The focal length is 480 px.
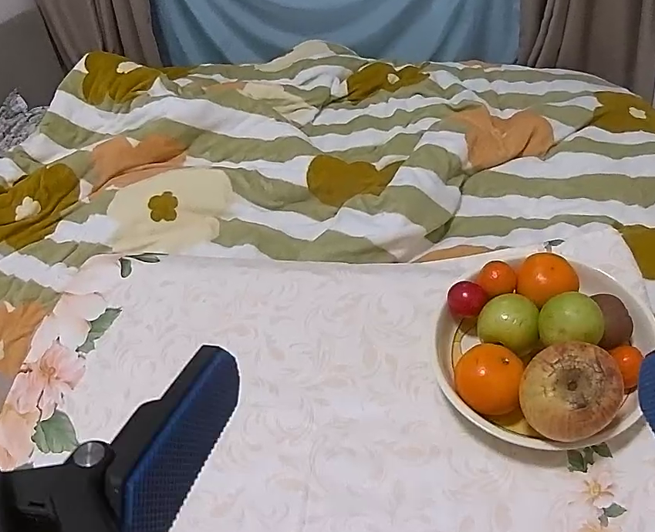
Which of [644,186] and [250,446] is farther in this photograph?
[644,186]

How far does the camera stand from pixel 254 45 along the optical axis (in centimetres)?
158.8

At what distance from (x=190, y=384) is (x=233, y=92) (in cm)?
109.6

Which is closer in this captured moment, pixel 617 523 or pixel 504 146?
pixel 617 523

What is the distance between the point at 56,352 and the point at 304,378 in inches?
11.71

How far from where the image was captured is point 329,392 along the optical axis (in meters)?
0.40

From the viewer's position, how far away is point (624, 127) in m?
0.90

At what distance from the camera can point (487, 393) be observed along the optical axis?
0.32m

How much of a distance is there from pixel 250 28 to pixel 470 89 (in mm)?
896

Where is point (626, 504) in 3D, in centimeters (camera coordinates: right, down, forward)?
(20.7, 18.7, 26.8)

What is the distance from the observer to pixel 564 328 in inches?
12.46

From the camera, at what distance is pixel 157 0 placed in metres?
1.49

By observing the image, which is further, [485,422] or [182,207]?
[182,207]

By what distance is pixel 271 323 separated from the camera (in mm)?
462

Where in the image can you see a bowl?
[643,324]

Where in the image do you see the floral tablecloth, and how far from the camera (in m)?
[358, 462], 0.349 m

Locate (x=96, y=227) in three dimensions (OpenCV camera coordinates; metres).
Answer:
(-0.494, -0.068, 0.918)

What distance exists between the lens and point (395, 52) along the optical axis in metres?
1.52

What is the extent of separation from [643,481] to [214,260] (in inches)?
19.08
